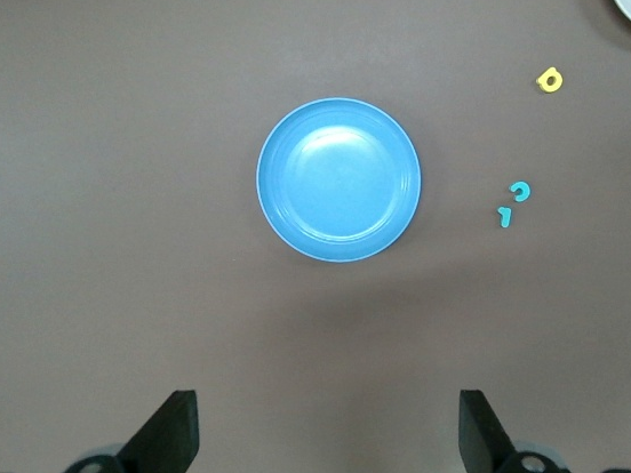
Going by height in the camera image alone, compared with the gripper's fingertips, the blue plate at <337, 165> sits higher.
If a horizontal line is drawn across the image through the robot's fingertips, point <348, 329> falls above it.
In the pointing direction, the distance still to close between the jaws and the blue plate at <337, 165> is 0.395 m.
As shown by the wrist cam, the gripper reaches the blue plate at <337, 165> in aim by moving up.
